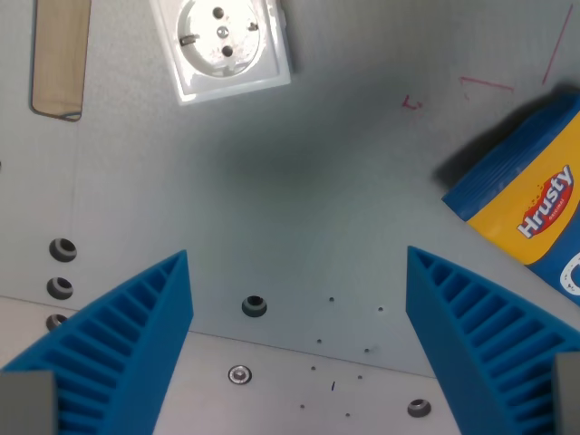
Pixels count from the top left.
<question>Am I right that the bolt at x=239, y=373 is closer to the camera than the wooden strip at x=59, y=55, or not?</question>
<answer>nope</answer>
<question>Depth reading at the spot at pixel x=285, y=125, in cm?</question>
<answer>about 34.0 cm</answer>
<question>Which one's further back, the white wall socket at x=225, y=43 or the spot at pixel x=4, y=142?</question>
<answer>the spot at pixel x=4, y=142</answer>
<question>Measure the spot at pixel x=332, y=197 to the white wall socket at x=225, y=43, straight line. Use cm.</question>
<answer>about 12.0 cm</answer>
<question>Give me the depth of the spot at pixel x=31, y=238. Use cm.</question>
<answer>about 37.0 cm</answer>
